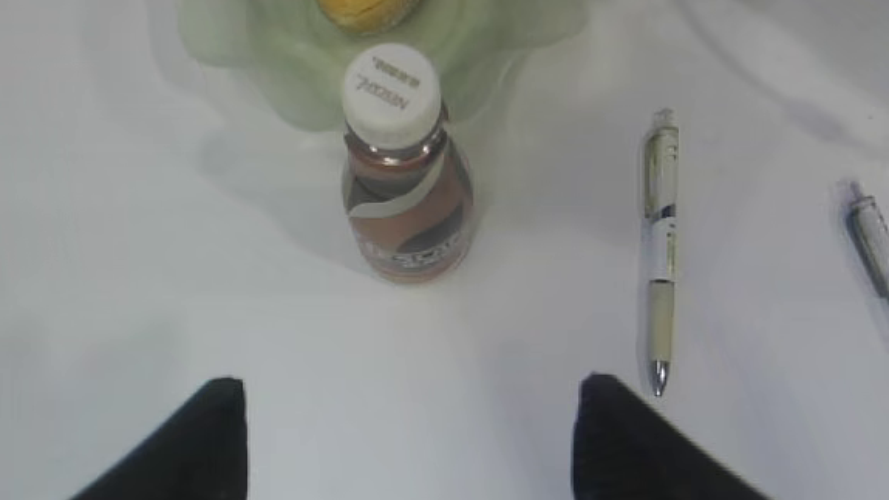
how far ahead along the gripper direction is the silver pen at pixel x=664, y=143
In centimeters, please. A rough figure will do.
29 cm.
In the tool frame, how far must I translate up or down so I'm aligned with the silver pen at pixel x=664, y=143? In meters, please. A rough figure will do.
0.03 m down.
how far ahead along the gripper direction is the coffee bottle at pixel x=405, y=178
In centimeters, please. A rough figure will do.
16 cm.
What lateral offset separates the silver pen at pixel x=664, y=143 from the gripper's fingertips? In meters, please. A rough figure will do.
0.14 m to the right.
